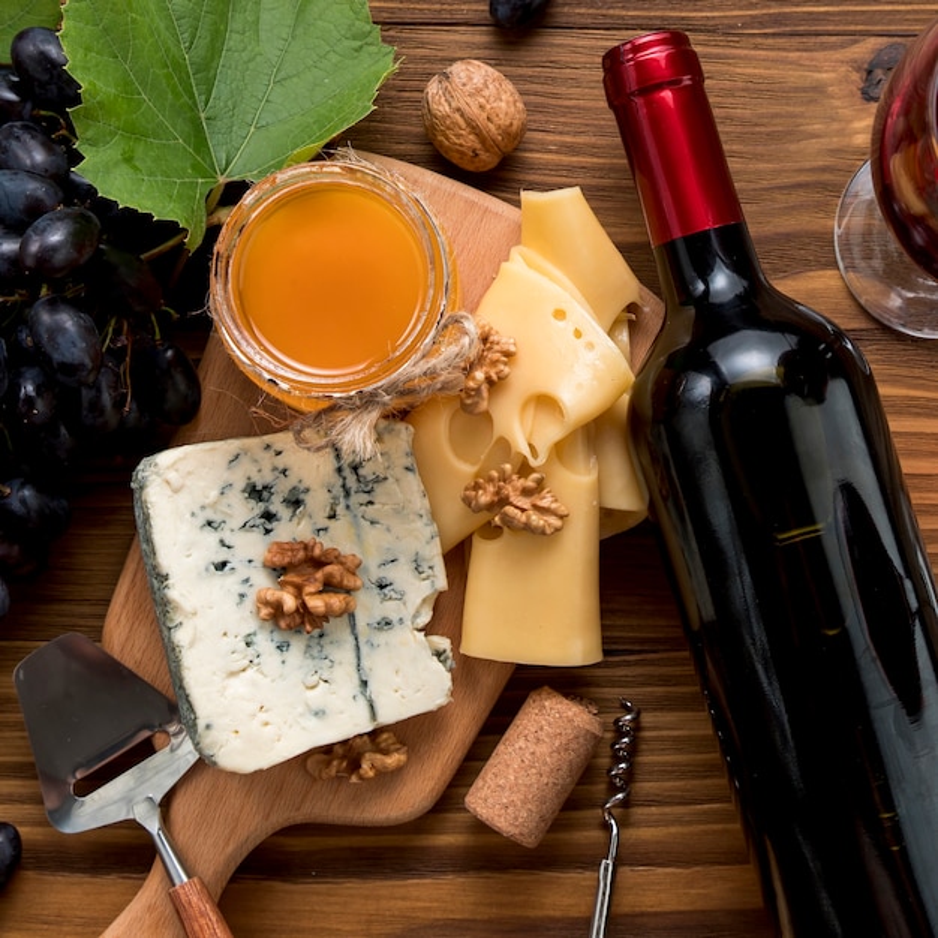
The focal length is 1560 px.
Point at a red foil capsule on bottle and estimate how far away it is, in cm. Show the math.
Location: (675, 132)
Edges: (640, 36), (697, 231)
Apparent size = √((697 − 640)² + (231 − 36)²) = 203 px
True size ≈ 5.3 cm
Depth = focal length × true size / apparent size = 1560 × 5.3 / 203 = 40.7 cm
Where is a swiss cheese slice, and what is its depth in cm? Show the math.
Location: (541, 574)
Edges: (514, 661), (589, 430)
Apparent size = √((589 − 514)² + (661 − 430)²) = 243 px
True size ≈ 7.4 cm
Depth = focal length × true size / apparent size = 1560 × 7.4 / 243 = 47.5 cm
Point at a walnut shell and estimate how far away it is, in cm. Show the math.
Location: (474, 114)
Edges: (448, 68), (498, 162)
Apparent size = √((498 − 448)² + (162 − 68)²) = 106 px
True size ≈ 3.3 cm
Depth = focal length × true size / apparent size = 1560 × 3.3 / 106 = 48.6 cm
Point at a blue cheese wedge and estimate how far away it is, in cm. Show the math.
Location: (227, 571)
Edges: (238, 439), (340, 739)
Apparent size = √((340 − 238)² + (739 − 439)²) = 317 px
True size ≈ 9.4 cm
Depth = focal length × true size / apparent size = 1560 × 9.4 / 317 = 46.3 cm
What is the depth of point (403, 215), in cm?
45.5
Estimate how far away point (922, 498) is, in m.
0.495
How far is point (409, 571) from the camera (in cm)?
46.8
